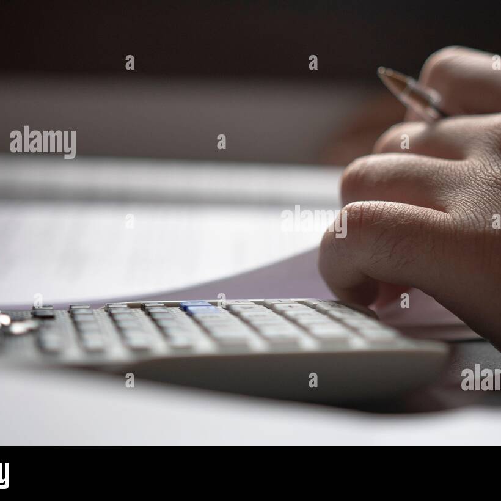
In this image, the depth of the pen is roughly 30.8 cm.
Of the surface at <92, 408> and the surface at <460, 218>, the one nearer the lens is the surface at <92, 408>.
The camera is separated from the surface at <464, 302> by 23.9 cm.
The surface at <122, 429> appears at a camera distance of 18.4 cm.
